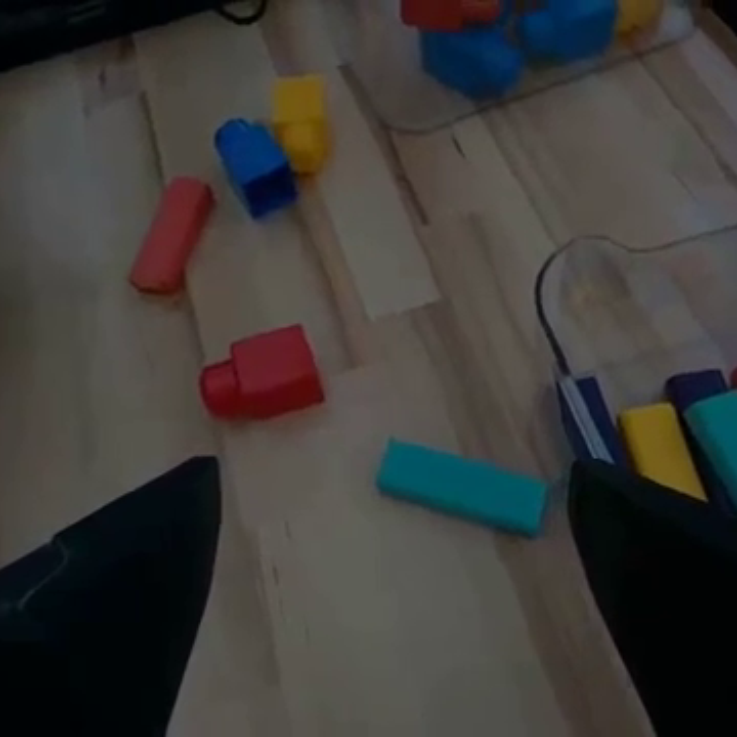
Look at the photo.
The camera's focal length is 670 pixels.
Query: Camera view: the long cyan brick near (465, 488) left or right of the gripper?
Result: right
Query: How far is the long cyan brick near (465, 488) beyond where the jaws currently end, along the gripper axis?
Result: ~17.1 cm
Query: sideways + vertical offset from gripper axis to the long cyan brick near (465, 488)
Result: 4.8 cm to the right / 10.2 cm down
